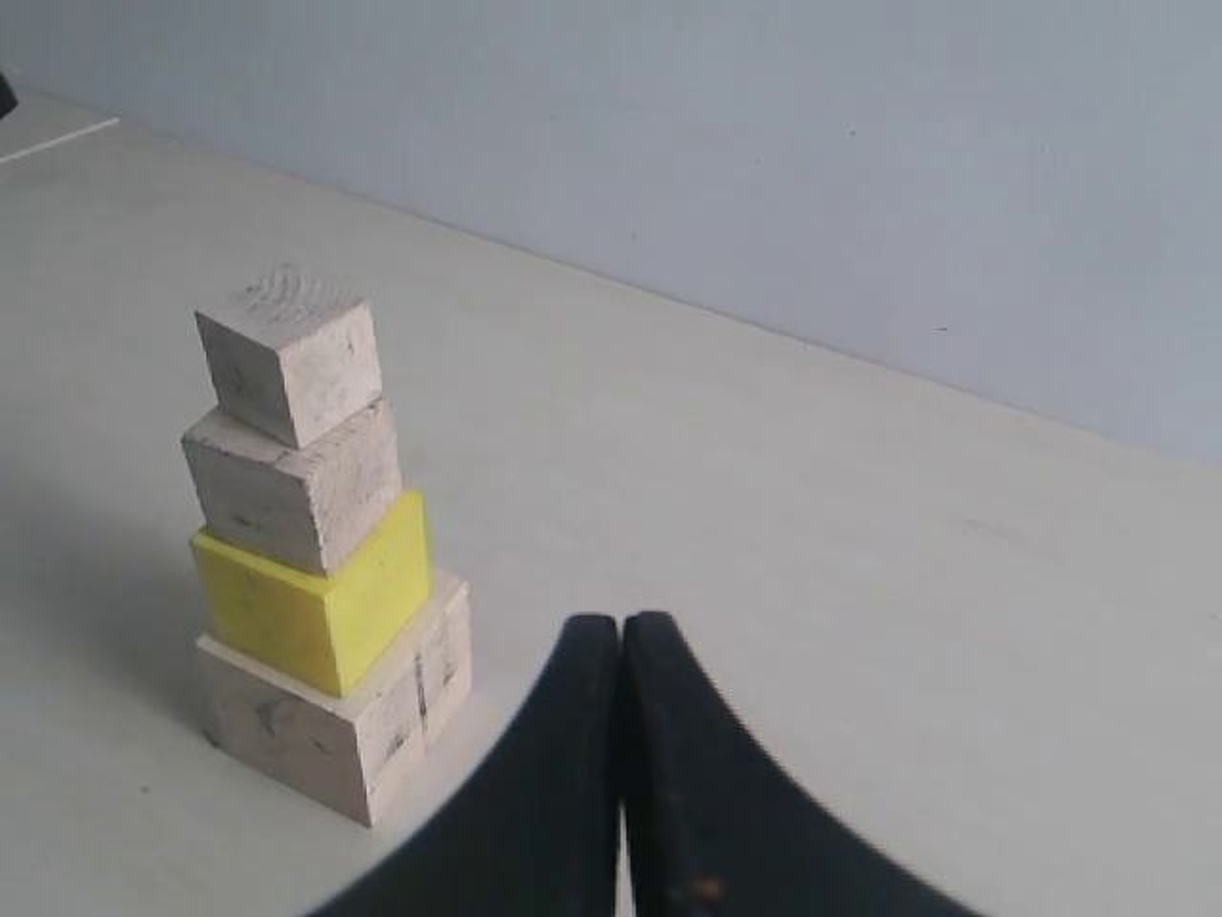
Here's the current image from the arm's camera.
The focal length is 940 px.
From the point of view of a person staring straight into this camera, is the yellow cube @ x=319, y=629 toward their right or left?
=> Right.
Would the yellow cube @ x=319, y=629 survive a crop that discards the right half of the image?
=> Yes.
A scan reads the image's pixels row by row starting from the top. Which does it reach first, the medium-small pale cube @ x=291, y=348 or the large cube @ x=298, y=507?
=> The medium-small pale cube.
